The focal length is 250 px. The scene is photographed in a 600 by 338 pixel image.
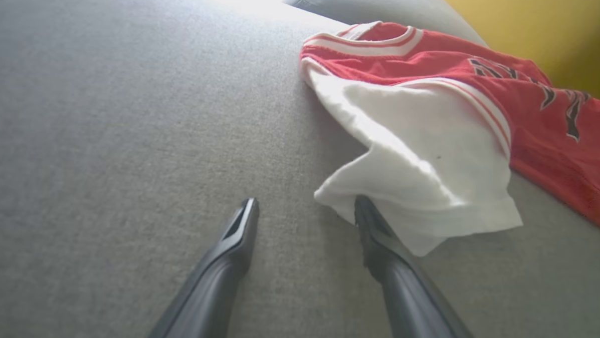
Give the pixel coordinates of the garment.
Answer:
(485, 108)

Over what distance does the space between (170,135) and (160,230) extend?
0.048 m

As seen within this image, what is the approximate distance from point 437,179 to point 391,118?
0.036 metres

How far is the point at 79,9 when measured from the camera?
168 mm

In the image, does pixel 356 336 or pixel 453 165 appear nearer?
pixel 356 336

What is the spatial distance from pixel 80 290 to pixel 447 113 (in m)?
0.173

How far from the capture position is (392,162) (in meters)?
0.088

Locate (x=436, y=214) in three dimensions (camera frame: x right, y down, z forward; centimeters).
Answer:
(5.7, 1.9, 10.0)

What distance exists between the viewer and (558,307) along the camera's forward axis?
12.2cm

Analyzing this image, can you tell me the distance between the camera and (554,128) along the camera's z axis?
0.629 feet

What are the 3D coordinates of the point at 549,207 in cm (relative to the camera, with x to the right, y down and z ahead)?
(18.2, 2.8, 16.8)

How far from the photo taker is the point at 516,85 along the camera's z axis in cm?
16.8

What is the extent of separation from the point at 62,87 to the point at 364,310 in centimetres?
18.0

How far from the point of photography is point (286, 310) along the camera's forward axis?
0.295 ft

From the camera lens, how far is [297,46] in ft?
0.682

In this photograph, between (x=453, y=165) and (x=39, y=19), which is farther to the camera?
(x=39, y=19)

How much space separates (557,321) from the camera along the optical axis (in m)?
0.117

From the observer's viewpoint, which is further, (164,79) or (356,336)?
(164,79)
